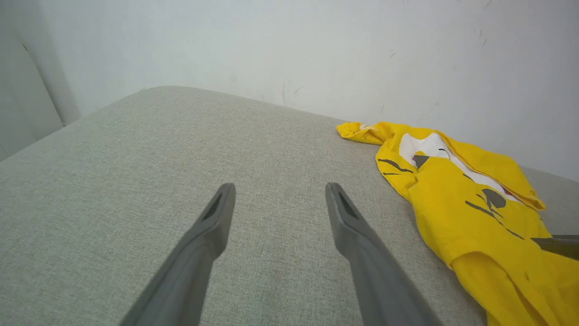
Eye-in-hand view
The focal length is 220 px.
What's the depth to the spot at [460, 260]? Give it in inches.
6.7in
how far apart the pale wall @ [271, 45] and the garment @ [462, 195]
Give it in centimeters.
50.7cm
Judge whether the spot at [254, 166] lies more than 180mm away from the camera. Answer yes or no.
yes
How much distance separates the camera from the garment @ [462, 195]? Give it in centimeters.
20.3cm
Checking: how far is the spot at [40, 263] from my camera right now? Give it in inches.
6.3in
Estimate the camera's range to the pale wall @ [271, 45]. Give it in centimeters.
54.9cm
